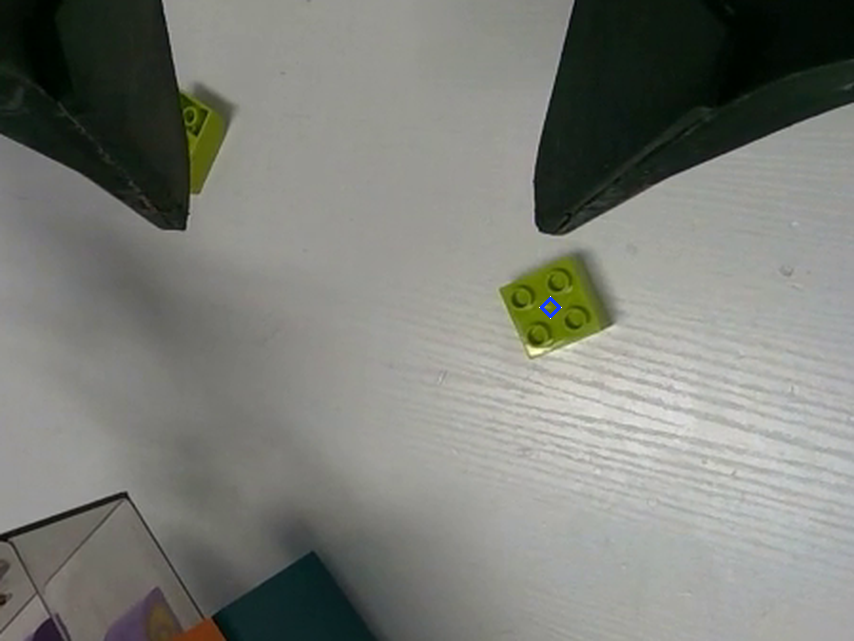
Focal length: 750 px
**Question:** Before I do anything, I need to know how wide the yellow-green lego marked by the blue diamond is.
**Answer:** 35 millimeters

